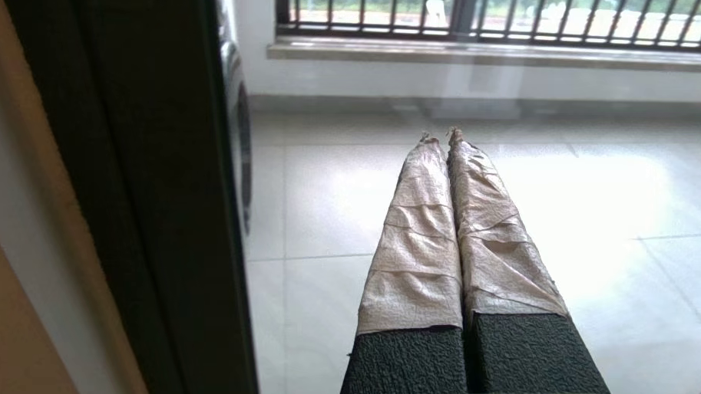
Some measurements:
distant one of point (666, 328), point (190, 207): point (666, 328)
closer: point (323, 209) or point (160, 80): point (160, 80)
